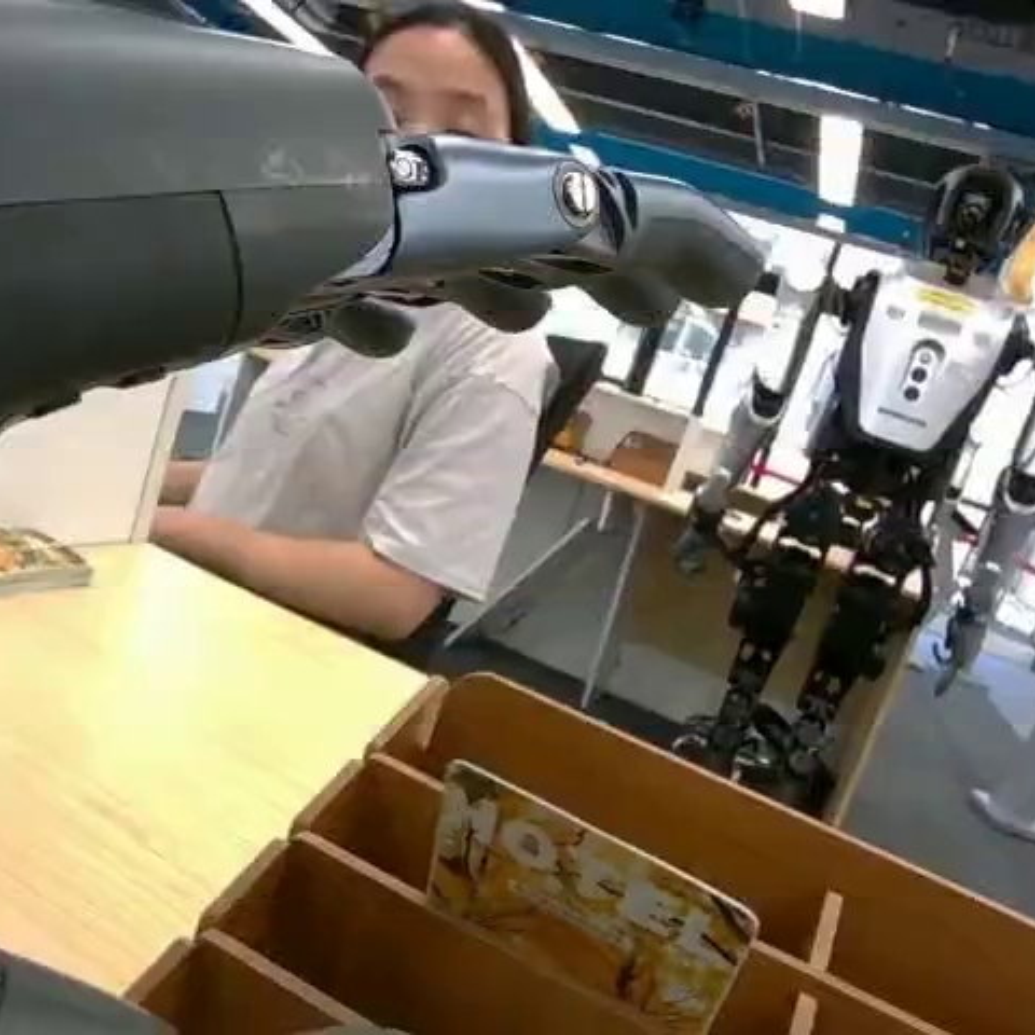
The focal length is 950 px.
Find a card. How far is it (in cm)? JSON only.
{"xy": [594, 902], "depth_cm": 13.2}
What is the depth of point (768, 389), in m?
1.934
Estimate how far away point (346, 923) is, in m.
0.152
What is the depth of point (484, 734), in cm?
18.9
